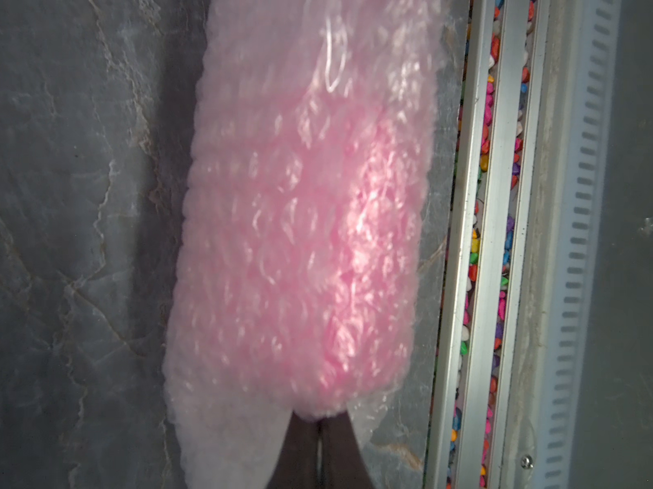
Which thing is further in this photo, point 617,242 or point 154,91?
point 617,242

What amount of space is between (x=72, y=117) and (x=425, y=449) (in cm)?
26.9

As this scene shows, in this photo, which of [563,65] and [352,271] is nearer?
[352,271]

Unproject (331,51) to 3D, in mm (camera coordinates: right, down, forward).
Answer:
(1, -45, 68)

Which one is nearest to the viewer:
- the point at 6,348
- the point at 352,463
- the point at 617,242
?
the point at 352,463

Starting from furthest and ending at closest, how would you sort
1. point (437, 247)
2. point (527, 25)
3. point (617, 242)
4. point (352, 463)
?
point (617, 242) > point (527, 25) > point (437, 247) > point (352, 463)

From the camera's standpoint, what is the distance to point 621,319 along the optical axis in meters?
0.24

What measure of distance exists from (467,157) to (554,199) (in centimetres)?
8.1

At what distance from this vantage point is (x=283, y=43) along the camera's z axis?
71 millimetres

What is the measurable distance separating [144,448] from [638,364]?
0.38m

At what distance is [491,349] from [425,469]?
0.300 feet

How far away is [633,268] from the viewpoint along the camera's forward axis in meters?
0.24

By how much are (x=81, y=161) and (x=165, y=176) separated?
0.04 m

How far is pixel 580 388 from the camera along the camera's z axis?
0.769ft

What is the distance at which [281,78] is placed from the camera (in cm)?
7.1

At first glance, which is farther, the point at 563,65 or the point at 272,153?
the point at 563,65

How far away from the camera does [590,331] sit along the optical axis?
0.768ft

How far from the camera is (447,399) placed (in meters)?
0.20

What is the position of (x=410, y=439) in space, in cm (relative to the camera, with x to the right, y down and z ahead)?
(5.5, 12.1, 18.7)

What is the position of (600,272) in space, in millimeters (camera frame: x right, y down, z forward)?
(222, 21, 234)

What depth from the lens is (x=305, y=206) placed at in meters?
0.07

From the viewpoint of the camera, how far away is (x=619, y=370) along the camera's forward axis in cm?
24.7

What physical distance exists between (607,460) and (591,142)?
0.828 feet
